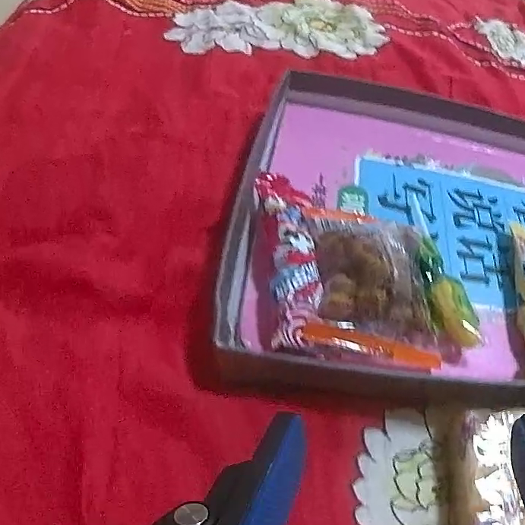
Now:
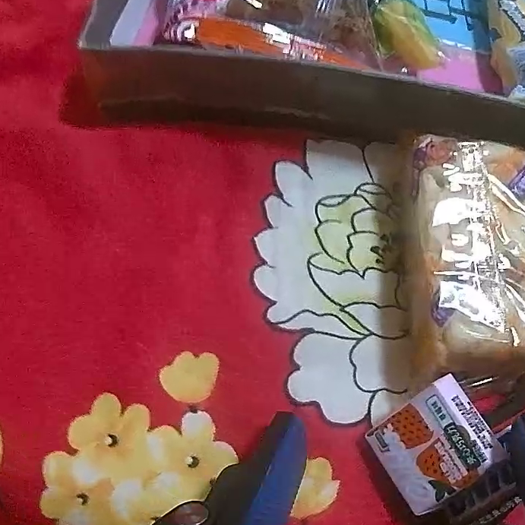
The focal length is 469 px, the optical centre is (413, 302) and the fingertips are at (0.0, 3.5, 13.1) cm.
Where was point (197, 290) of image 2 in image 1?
[316, 524]
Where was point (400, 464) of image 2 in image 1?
out of view
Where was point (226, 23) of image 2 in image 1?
[325, 325]
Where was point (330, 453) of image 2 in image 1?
out of view
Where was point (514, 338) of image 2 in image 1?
out of view
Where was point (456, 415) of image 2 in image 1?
out of view
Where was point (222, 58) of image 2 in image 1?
[329, 368]
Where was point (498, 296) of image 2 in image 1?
out of view
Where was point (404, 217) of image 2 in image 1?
[453, 464]
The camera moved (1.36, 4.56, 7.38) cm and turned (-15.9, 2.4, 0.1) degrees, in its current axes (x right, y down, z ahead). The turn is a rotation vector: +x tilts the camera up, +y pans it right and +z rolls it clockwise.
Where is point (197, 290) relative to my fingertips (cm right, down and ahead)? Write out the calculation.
Match in image 1: (316, 524)
Lens distortion: large, but it mostly cancels out here
Corrected for the turn = (316, 524) rotated by (15.9, -2.4, -0.1) degrees = (305, 381)
Disparity in x = 305 − 197 = 108 px
Pixels from centre = 305 − 413 = -108 px
Depth = (focal length × move right − pixels from centre × move ahead) ÷ disparity = (469 × 1.36 − (-108) × 7.38) ÷ 108 = (637.84 − (-797.04)) ÷ 108 = 1434.88 ÷ 108 = 13.3 cm
Right of the camera ≈ -6.6 cm
Down from the camera ≈ -0.4 cm
Offset = (right, down, depth) − fingertips = (-6.6, -0.4, 13.3) − (0.0, 3.5, 13.1) = (-6.6, -3.9, 0.2) cm
Between the fingers? no
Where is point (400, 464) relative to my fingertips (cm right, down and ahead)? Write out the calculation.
Match in image 1: out of view, so can't triangulate
Depth ≈ 12.0 cm
Right of the camera ≈ -0.4 cm
Down from the camera ≈ 4.3 cm
Offset = (right, down, depth) − fingertips = (-0.4, 4.3, 12.0) − (0.0, 3.5, 13.1) = (-0.4, 0.8, -1.1) cm
Between the fingers? yes
